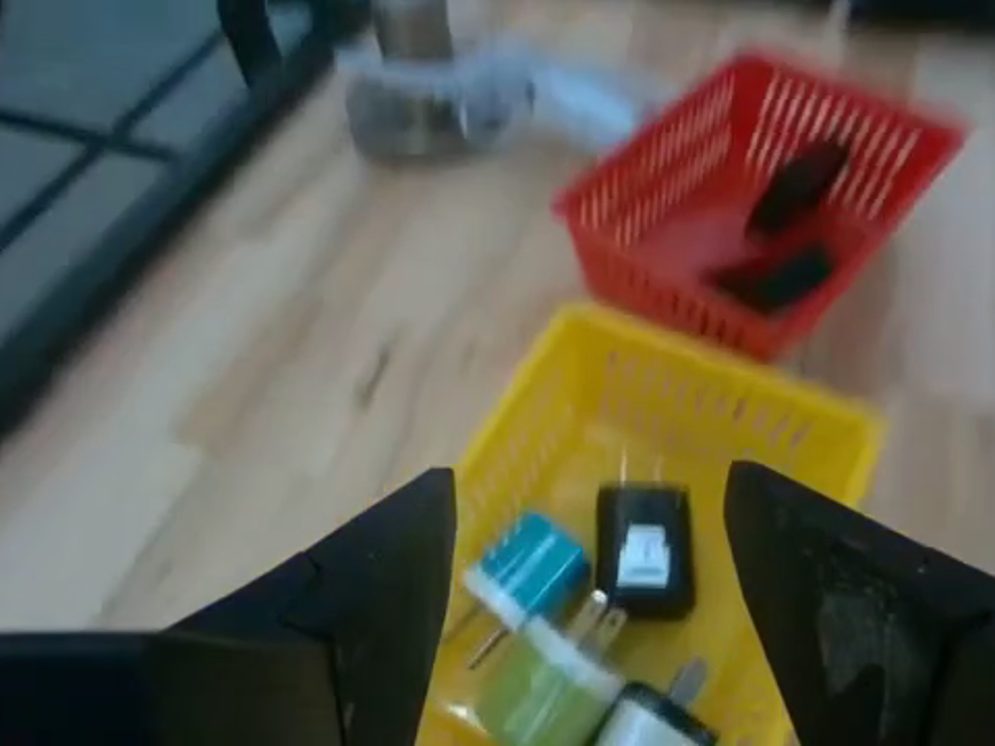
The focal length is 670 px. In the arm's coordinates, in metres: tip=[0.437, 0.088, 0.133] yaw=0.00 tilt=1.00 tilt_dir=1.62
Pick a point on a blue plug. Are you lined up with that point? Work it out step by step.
Blue plug: pixel (531, 568)
Going straight down, the gripper lands at: (603, 671)
Gap right in the picture ≈ -0.021 m
Gap up in the picture ≈ 0.031 m
Picture right, in the arm's axes = (cos(yaw), sin(yaw)) = (cos(0.00), sin(0.00)) = (1.000, 0.000)
Picture up, in the arm's axes = (-sin(yaw), cos(yaw)) = (0.000, 1.000)
Move = gap right × picture right + gap up × picture up = -0.021 × (1.000, 0.000) + 0.031 × (0.000, 1.000) = (-0.021, 0.031) m
New position = tip + move = (0.437, 0.088) + (-0.021, 0.031) = (0.416, 0.119) m
Length of the move = √((-0.021)² + 0.031²) = 0.037 m
Lined up (within 0.02 m)? 0.037 ≥ 0.02, so no
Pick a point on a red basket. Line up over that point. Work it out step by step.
Red basket: pixel (873, 125)
Going straight down, the gripper lands at: (603, 671)
Gap right in the picture ≈ 0.139 m
Gap up in the picture ≈ 0.226 m
Picture right, in the arm's axes = (cos(yaw), sin(yaw)) = (cos(0.00), sin(0.00)) = (1.000, 0.000)
Picture up, in the arm's axes = (-sin(yaw), cos(yaw)) = (0.000, 1.000)
Move = gap right × picture right + gap up × picture up = 0.139 × (1.000, 0.000) + 0.226 × (0.000, 1.000) = (0.139, 0.226) m
New position = tip + move = (0.437, 0.088) + (0.139, 0.226) = (0.576, 0.314) m
Length of the move = √(0.139² + 0.226²) = 0.265 m
Lined up before the move (within 0.02 m)? 0.265 ≥ 0.02, so no
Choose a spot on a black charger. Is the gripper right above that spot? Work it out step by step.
Black charger: pixel (643, 550)
Going straight down, the gripper lands at: (603, 671)
Gap right in the picture ≈ 0.015 m
Gap up in the picture ≈ 0.035 m
Picture right, in the arm's axes = (cos(yaw), sin(yaw)) = (cos(0.00), sin(0.00)) = (1.000, 0.000)
Picture up, in the arm's axes = (-sin(yaw), cos(yaw)) = (0.000, 1.000)
Move = gap right × picture right + gap up × picture up = 0.015 × (1.000, 0.000) + 0.035 × (0.000, 1.000) = (0.015, 0.035) m
New position = tip + move = (0.437, 0.088) + (0.015, 0.035) = (0.452, 0.123) m
Length of the move = √(0.015² + 0.035²) = 0.038 m
Lined up (within 0.02 m)? 0.038 ≥ 0.02, so no
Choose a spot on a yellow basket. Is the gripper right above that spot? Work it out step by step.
Yellow basket: pixel (780, 448)
Going straight down, the gripper lands at: (603, 671)
Gap right in the picture ≈ 0.066 m
Gap up in the picture ≈ 0.071 m
Picture right, in the arm's axes = (cos(yaw), sin(yaw)) = (cos(0.00), sin(0.00)) = (1.000, 0.000)
Picture up, in the arm's axes = (-sin(yaw), cos(yaw)) = (0.000, 1.000)
Move = gap right × picture right + gap up × picture up = 0.066 × (1.000, 0.000) + 0.071 × (0.000, 1.000) = (0.066, 0.071) m
New position = tip + move = (0.437, 0.088) + (0.066, 0.071) = (0.503, 0.159) m
Length of the move = √(0.066² + 0.071²) = 0.097 m
Lined up (within 0.02 m)? 0.097 ≥ 0.02, so no
